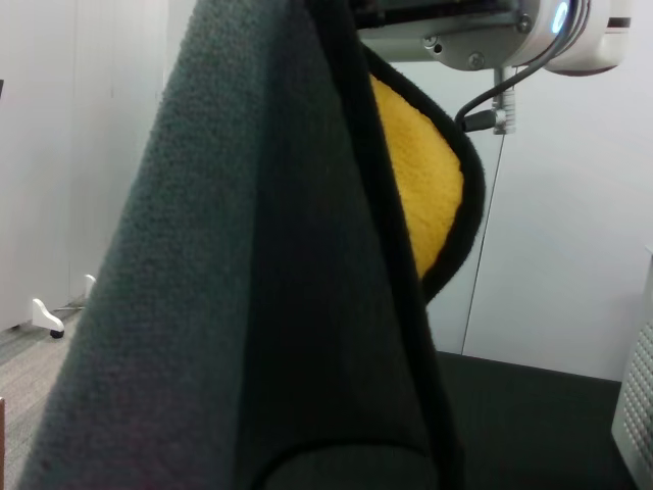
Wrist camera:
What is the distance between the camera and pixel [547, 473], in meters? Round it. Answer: It's about 0.53 meters away.
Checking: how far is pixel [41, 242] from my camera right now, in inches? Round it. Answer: 90 inches from the camera.
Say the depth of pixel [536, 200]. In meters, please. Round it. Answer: 0.71 meters, roughly.
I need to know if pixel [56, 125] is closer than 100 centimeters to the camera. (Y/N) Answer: N
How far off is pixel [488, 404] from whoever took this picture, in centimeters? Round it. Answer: Pixel [488, 404] sits about 64 centimeters away.
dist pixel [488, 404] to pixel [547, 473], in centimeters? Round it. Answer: roughly 11 centimeters
